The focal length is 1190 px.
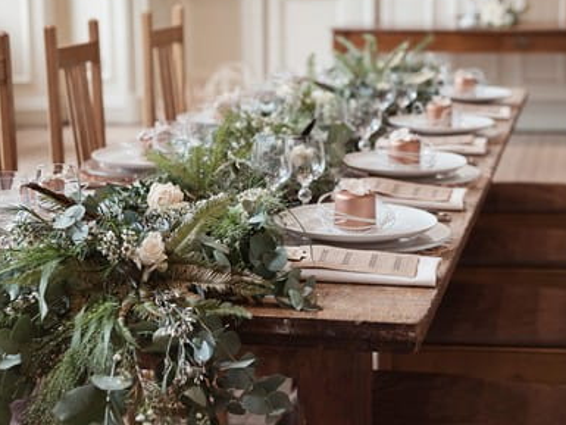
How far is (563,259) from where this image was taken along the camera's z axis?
315 cm

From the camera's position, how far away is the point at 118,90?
831cm

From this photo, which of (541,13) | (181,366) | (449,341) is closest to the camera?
(181,366)

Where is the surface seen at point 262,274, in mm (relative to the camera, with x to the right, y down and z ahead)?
(-30, 91, 1753)

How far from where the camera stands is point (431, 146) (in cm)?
315

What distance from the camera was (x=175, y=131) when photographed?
274 cm

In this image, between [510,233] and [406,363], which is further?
[510,233]

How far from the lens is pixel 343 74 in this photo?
3850 millimetres

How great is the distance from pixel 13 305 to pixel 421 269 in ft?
2.09

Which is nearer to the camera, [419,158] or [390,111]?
[419,158]

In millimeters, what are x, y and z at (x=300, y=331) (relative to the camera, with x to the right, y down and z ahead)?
(25, 166, 1663)

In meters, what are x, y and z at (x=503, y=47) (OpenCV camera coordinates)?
(1.36, -1.02, 7.33)

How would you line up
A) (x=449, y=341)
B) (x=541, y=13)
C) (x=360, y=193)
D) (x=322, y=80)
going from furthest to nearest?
(x=541, y=13), (x=322, y=80), (x=449, y=341), (x=360, y=193)

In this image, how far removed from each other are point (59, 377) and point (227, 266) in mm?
296

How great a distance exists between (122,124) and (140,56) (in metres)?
0.49

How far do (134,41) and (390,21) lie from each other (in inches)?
69.7

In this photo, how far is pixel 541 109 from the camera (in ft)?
26.4

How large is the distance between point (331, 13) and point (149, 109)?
14.9 ft

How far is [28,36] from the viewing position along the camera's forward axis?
8057 millimetres

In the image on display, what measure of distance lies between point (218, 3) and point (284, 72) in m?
4.82

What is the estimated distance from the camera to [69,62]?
3.36 metres

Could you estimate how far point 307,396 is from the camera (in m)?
1.75

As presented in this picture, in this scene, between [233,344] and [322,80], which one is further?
[322,80]
